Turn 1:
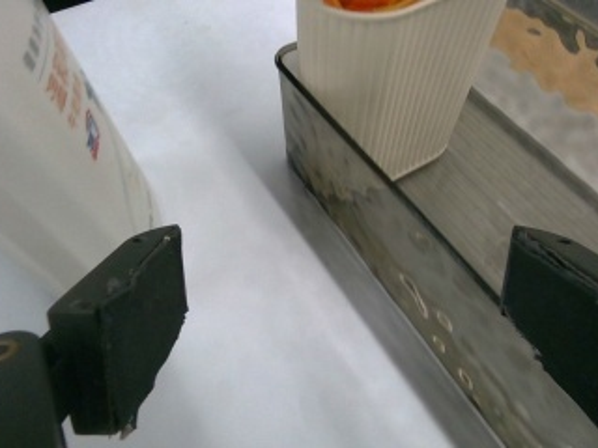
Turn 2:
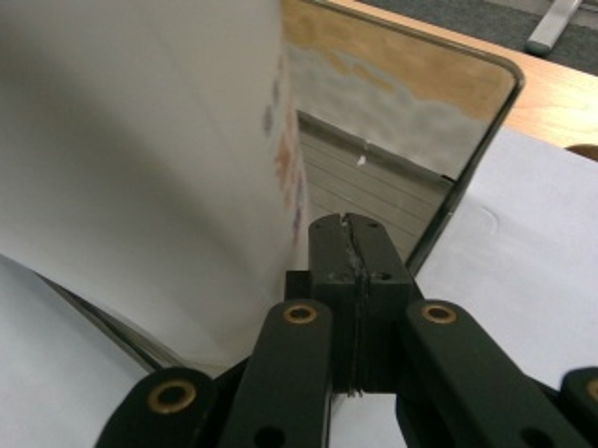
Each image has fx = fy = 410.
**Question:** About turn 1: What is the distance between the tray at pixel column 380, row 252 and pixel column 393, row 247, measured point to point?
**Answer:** about 1.8cm

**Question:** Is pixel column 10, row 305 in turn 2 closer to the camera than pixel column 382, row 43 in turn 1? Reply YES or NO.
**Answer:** NO

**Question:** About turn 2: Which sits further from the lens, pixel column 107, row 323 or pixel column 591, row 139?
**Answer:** pixel column 591, row 139

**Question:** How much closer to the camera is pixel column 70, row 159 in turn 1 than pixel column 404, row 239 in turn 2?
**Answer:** 6.1cm

